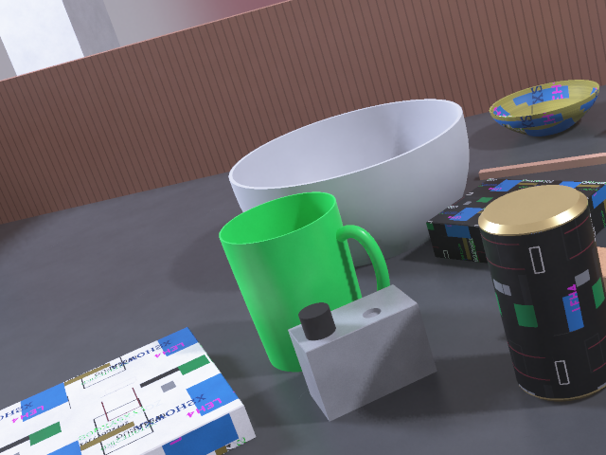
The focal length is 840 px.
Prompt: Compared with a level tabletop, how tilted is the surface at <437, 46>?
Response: Roughly 90°

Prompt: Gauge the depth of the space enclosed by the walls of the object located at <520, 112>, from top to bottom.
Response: Roughly 0.03 metres

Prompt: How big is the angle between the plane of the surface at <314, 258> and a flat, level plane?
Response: Roughly 88°

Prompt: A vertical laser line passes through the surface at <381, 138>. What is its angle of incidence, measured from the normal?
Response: Roughly 81°

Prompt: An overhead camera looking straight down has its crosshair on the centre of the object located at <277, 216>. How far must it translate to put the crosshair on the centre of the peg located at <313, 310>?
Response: Roughly 0.10 metres

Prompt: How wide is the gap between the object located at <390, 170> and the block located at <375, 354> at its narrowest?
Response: Roughly 0.15 metres

